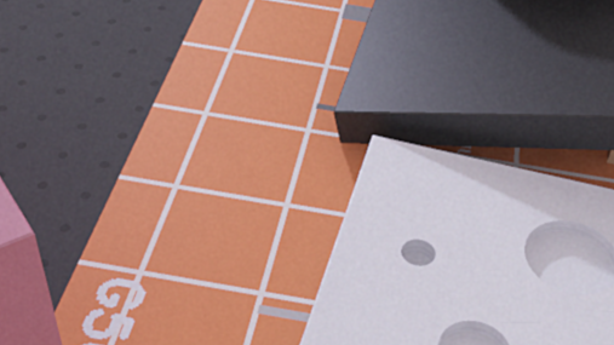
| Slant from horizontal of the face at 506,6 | 14° |
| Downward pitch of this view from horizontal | 45° |
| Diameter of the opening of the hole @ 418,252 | 1.0 cm |
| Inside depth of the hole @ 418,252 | 0.6 cm |
